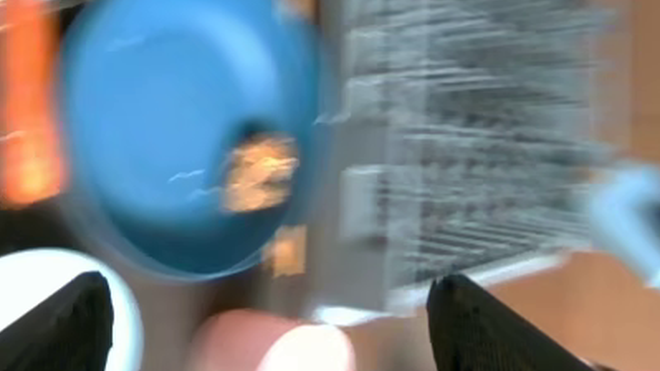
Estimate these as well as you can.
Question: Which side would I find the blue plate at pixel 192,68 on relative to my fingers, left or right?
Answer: left

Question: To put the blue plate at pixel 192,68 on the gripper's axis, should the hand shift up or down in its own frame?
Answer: down

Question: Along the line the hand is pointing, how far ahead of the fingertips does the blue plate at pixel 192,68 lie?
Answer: 11.4 inches

